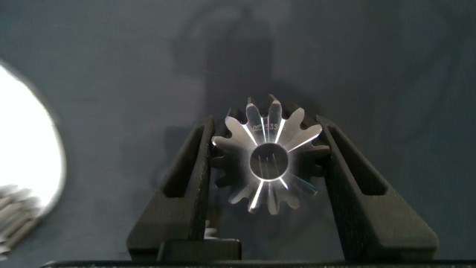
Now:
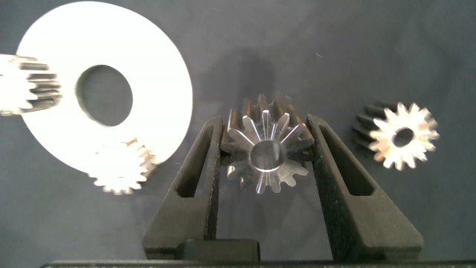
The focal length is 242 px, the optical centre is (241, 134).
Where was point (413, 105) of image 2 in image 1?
hidden
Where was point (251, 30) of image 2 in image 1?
[121, 48]
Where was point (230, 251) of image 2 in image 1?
on the gripper
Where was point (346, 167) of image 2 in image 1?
on the gripper
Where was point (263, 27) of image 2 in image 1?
[136, 43]
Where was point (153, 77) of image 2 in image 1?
[8, 118]
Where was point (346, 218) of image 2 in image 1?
on the gripper
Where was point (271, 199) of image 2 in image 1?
hidden
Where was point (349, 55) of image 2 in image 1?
[249, 67]
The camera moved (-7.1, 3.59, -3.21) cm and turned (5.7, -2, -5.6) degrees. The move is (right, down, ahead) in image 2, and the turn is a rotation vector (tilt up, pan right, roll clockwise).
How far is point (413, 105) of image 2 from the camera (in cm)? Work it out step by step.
Same point in image 1: hidden, so can't triangulate
Depth ~ 17.4 cm
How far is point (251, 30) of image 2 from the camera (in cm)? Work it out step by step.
Same point in image 1: (121, 48)
Lens distortion: small
Corrected for the turn = (121, 48) rotated by (-5.7, 2, 5.6) degrees = (142, 65)
Parallax in x = 142 - 251 = -109 px
Pixels from centre = 142 - 241 = -99 px
Depth = (focal length * move right - pixels from centre * move ahead) / parallax = (242 * (-7.1) - (-99) * (-3.21)) / (-109) = (-1718.2 - 317.79) / (-109) = -2035.99 / (-109) = 18.7 cm
